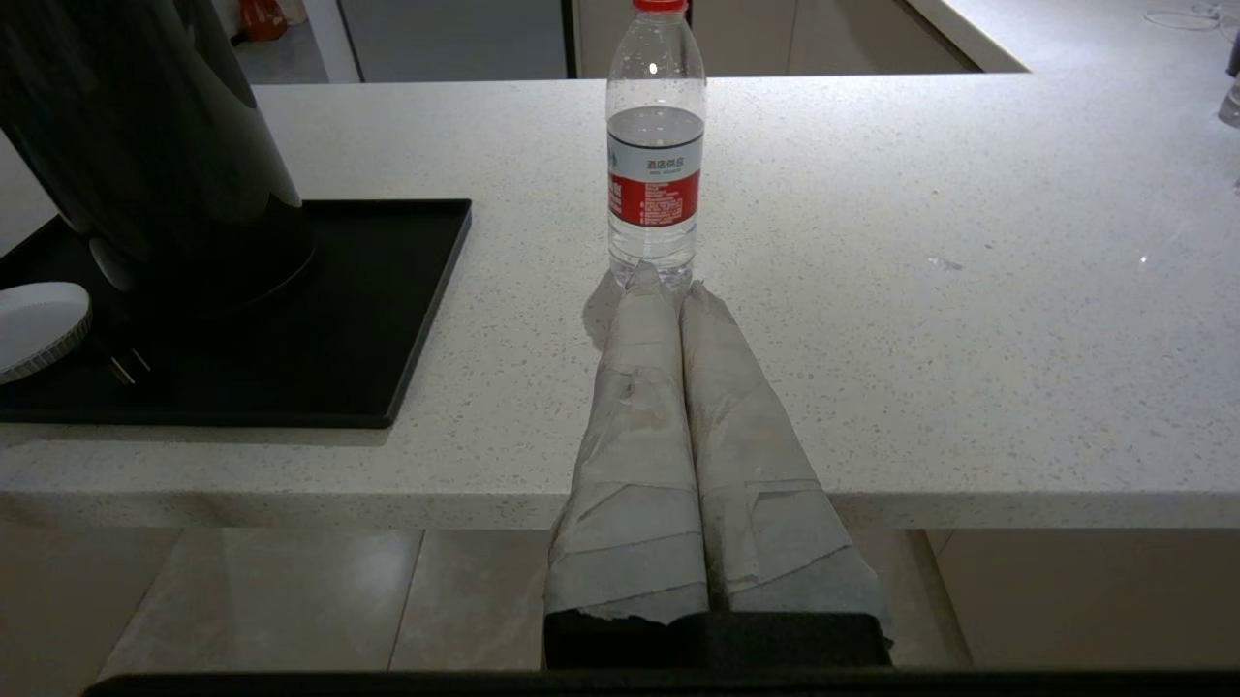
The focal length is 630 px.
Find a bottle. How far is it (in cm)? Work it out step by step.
Location: (656, 80)
Endpoints: (608, 142), (702, 142)
Apparent span = 702 - 608 = 94 px
Actual span ~ 6.0 cm
Depth = focal length * actual span / apparent span = 630 * 6.0 / 94 = 40.2 cm
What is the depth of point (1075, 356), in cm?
41.6
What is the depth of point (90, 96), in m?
0.334
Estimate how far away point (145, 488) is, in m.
0.352
